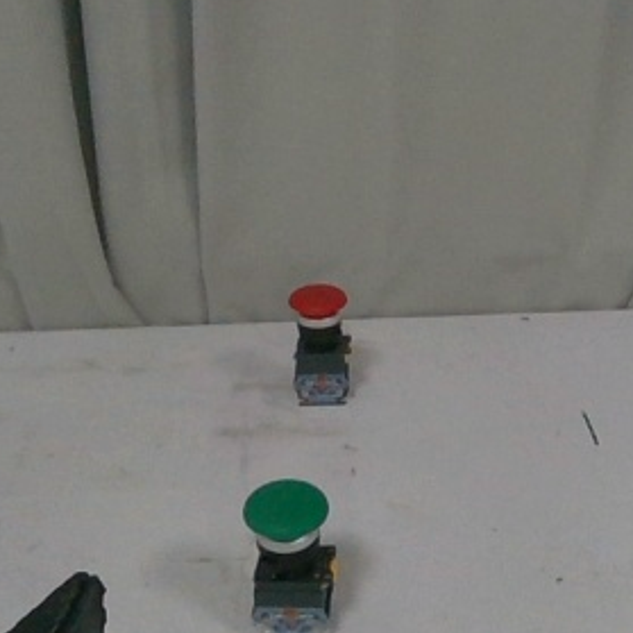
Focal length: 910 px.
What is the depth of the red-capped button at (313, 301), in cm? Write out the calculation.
Real size ≈ 3.6 cm
Opposite edges: (289, 301), (345, 301)
Size in the image = 345 - 289 = 56 px
Depth = focal length × real size / size in the image = 910 × 3.6 / 56 = 58.5 cm
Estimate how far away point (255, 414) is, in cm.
60.1
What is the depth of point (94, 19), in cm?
56.0
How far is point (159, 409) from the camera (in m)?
0.609
